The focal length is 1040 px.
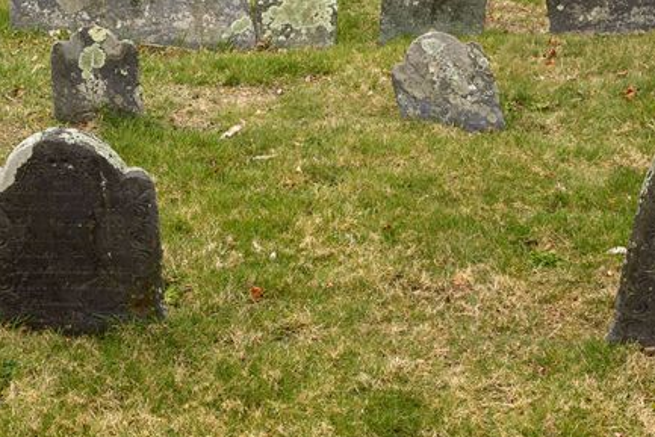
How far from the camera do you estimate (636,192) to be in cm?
636

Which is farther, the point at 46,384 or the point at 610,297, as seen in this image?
the point at 610,297

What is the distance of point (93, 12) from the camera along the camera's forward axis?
969cm

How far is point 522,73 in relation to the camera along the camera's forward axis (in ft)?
27.6

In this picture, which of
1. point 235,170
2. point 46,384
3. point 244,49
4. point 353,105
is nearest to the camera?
point 46,384

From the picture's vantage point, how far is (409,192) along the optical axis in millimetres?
6329

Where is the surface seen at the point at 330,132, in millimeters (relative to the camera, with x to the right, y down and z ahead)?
(15, -601, 7228)

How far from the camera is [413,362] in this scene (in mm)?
4674

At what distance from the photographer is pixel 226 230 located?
19.0ft

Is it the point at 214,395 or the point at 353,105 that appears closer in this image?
the point at 214,395

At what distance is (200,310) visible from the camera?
500 centimetres

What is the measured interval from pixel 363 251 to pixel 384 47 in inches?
153

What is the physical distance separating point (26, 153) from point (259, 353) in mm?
1367

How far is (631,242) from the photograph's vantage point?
4.73 meters

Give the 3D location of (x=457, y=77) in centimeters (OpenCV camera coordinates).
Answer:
(90, -99, 737)

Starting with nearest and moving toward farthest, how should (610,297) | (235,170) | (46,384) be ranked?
(46,384) < (610,297) < (235,170)

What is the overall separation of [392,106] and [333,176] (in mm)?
1452

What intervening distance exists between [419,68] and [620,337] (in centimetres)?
304

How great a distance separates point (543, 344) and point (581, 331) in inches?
9.6

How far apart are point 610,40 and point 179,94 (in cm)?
382

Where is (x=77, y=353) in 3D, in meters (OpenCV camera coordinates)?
(-1.13, 0.61, 4.61)

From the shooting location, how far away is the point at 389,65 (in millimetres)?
8645
